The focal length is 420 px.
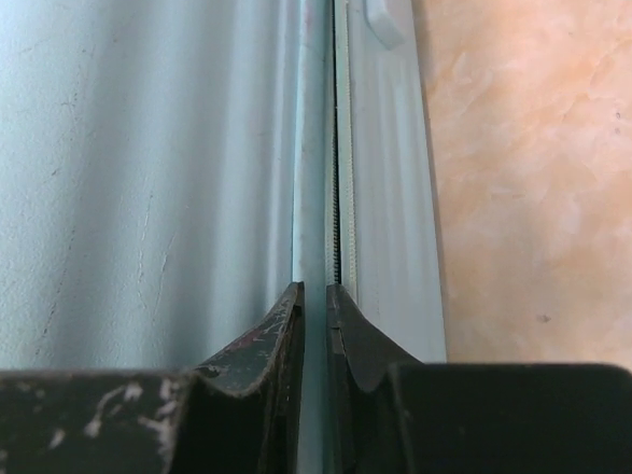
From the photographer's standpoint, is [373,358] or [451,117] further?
[451,117]

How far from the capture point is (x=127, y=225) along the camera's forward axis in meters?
0.137

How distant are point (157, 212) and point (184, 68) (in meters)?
0.061

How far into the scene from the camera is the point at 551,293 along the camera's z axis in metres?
0.214

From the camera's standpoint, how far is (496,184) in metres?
0.245

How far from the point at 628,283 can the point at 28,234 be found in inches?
9.57

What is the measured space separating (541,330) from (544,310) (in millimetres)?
10

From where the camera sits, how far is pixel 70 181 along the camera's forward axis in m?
0.132

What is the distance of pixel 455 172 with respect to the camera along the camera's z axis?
0.263 m

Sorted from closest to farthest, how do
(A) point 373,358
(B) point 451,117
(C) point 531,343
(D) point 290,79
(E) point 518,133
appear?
(A) point 373,358 < (D) point 290,79 < (C) point 531,343 < (E) point 518,133 < (B) point 451,117

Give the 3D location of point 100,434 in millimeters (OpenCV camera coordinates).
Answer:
(-16, 15, 31)

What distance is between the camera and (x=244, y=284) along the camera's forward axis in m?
0.151

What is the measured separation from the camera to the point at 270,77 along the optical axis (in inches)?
7.17

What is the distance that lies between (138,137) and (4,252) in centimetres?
5.5

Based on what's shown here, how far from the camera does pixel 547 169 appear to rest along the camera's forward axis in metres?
0.230

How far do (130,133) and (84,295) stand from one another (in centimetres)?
5.8

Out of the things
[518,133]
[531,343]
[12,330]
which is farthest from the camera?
[518,133]

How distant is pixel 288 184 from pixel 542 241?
14.5cm

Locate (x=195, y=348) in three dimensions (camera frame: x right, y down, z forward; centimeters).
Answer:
(-3.9, 3.6, 13.6)

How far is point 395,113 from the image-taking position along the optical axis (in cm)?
22.9

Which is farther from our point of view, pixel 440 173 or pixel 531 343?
pixel 440 173

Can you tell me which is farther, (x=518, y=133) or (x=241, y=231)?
(x=518, y=133)

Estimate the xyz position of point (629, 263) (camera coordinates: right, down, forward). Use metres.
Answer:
(0.150, 0.013, 0.196)
